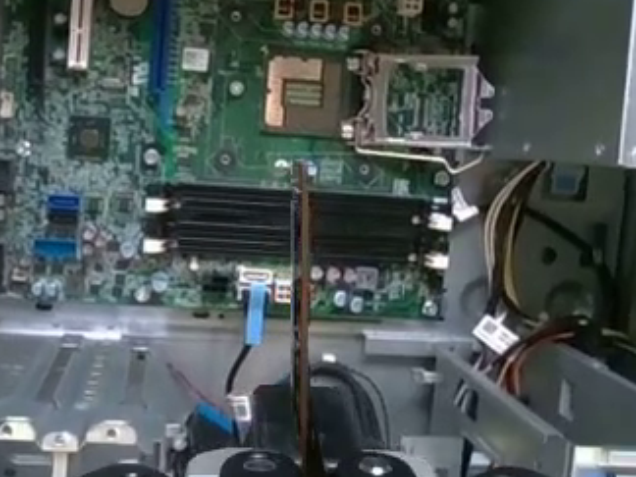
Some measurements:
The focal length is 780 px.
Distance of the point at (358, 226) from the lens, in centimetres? Close to 41.6 cm.
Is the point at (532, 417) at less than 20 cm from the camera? no
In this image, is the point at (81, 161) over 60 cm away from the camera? no
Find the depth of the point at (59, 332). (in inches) Approximately 16.0 in.
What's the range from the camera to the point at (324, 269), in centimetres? The point at (324, 269) sits about 41.6 cm away.
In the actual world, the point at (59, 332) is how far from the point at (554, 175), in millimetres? Looks like 287 mm.
